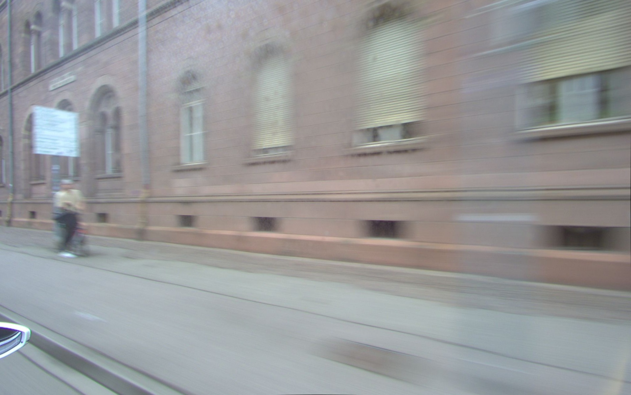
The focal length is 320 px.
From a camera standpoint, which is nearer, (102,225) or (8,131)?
(102,225)

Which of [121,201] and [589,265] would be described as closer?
[589,265]

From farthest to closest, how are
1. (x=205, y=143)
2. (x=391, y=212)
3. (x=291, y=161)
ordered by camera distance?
(x=205, y=143)
(x=291, y=161)
(x=391, y=212)

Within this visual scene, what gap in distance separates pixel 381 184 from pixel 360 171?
0.54 metres

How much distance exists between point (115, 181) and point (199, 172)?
5.31 metres

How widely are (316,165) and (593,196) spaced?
492 cm

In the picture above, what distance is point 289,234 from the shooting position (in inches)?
304

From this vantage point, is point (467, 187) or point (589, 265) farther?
point (467, 187)

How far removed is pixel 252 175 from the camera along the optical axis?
8.50 meters

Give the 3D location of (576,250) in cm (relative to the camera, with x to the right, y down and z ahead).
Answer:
(405, 69, 501)

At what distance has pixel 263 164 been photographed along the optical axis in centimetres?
830

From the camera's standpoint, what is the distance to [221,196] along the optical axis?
357 inches

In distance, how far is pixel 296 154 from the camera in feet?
25.3

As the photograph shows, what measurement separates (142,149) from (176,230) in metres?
3.39

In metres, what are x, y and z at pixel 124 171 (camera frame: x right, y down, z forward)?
(-7.31, -1.16, 12.28)

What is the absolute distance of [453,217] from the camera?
5.78m

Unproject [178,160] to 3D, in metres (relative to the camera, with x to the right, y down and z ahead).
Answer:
(-4.37, -1.31, 10.27)

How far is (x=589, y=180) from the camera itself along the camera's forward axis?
16.0ft

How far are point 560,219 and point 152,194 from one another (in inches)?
438

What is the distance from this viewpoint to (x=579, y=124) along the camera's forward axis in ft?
17.0

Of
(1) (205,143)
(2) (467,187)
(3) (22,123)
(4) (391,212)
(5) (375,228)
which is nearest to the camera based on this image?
(2) (467,187)

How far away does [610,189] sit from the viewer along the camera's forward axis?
473cm

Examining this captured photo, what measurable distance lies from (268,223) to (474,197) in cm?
507
